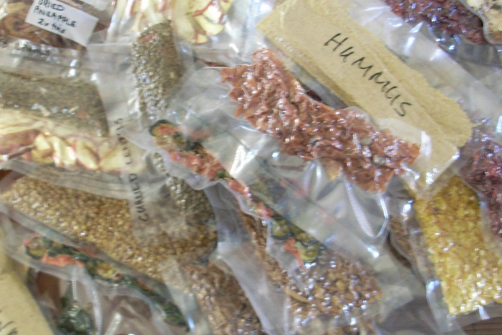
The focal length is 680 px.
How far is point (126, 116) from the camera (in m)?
0.776
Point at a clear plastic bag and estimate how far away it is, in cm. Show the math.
Position in the image: (93, 224)
Opposite edges: (0, 192), (212, 244)
Apparent size = √((212 - 0)² + (244 - 192)²) = 218 px
Physical size ≈ 24.6 cm
Depth = focal length · physical size / apparent size = 680 · 24.6 / 218 = 76.7 cm
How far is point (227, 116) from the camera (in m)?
0.704
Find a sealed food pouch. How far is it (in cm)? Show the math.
Position in the image: (278, 160)
Opposite edges: (169, 109), (382, 190)
Apparent size = √((382 - 169)² + (190 - 109)²) = 228 px
Physical size ≈ 23.3 cm
Depth = focal length · physical size / apparent size = 680 · 23.3 / 228 = 69.5 cm
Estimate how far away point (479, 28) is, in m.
0.759
